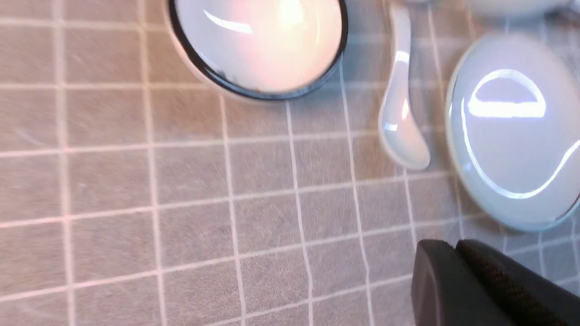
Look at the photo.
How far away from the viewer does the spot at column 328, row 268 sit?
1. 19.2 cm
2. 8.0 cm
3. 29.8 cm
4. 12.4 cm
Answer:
3.
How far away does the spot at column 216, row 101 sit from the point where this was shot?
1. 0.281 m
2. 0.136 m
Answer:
1.
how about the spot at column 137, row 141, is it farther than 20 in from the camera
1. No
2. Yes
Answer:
1.
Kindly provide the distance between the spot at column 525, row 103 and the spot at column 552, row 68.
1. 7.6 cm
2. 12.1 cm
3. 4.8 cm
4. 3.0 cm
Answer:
3.
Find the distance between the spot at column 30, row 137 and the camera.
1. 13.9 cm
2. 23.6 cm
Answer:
2.
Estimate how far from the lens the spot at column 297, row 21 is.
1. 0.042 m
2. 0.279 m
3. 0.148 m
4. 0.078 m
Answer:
2.
